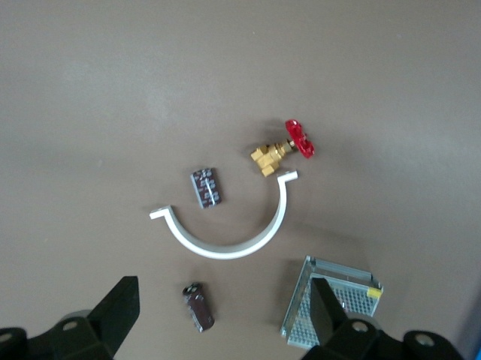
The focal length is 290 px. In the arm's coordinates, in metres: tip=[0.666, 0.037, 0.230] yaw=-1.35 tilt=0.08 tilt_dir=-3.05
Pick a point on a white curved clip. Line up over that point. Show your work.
White curved clip: pixel (214, 251)
Spot straight below the gripper: (237, 199)
Gap right in the image ≈ -0.032 m
Gap up in the image ≈ -0.068 m
Image right, in the arm's axes = (cos(yaw), sin(yaw)) = (cos(-1.35), sin(-1.35)) = (0.219, -0.976)
Image up, in the arm's axes = (-sin(yaw), cos(yaw)) = (0.976, 0.219)
Move = gap right · image right + gap up · image up = -0.032 · (0.219, -0.976) + (-0.068) · (0.976, 0.219) = (-0.073, 0.016) m
Goal = tip + move = (0.666, 0.037) + (-0.073, 0.016) = (0.593, 0.053) m
Length of the move = √((-0.073)² + 0.016²) = 0.075 m
Already lined up (within 0.02 m)? 0.075 ≥ 0.02, so no
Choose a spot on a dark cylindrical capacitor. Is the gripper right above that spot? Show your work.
Dark cylindrical capacitor: pixel (194, 296)
Spot straight below the gripper: (237, 199)
Gap right in the image ≈ -0.062 m
Gap up in the image ≈ -0.133 m
Image right, in the arm's axes = (cos(yaw), sin(yaw)) = (cos(-1.35), sin(-1.35)) = (0.219, -0.976)
Image up, in the arm's axes = (-sin(yaw), cos(yaw)) = (0.976, 0.219)
Move = gap right · image right + gap up · image up = -0.062 · (0.219, -0.976) + (-0.133) · (0.976, 0.219) = (-0.143, 0.031) m
Goal = tip + move = (0.666, 0.037) + (-0.143, 0.031) = (0.523, 0.068) m
Length of the move = √((-0.143)² + 0.031²) = 0.146 m
Lined up (within 0.02 m)? 0.146 ≥ 0.02, so no
